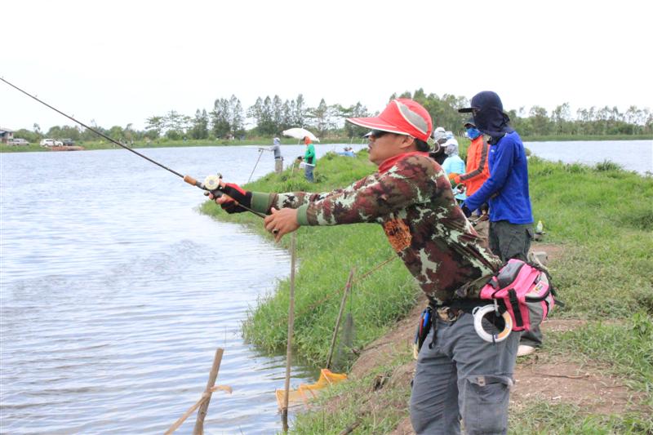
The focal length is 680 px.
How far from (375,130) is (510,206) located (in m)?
2.33

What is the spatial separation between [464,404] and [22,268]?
42.6 feet

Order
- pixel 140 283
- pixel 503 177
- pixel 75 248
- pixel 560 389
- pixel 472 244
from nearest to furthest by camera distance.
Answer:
pixel 472 244 < pixel 560 389 < pixel 503 177 < pixel 140 283 < pixel 75 248

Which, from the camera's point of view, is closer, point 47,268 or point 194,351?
point 194,351

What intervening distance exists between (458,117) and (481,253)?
203ft

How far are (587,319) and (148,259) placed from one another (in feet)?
35.9

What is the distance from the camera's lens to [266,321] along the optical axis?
856cm

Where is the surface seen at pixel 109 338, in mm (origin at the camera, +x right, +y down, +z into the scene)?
(-2919, 1627, 9164)

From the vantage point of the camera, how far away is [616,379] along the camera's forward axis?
441 cm

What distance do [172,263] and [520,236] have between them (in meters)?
10.2

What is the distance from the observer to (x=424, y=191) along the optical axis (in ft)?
9.59

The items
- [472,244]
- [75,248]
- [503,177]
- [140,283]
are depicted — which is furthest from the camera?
[75,248]

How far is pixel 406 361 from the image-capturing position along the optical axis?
18.3 feet

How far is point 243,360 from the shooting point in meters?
7.98

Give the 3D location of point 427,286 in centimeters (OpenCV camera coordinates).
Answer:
(46, 32, 313)

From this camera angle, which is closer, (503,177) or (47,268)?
(503,177)

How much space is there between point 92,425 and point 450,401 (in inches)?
175

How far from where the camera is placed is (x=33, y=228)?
2003cm

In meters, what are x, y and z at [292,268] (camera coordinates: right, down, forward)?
(-0.27, 0.40, 5.36)

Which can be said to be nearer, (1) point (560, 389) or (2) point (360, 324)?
(1) point (560, 389)

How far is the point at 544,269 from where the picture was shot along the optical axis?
3.29 meters

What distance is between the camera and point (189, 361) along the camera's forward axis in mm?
8055

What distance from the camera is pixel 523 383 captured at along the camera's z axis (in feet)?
14.8
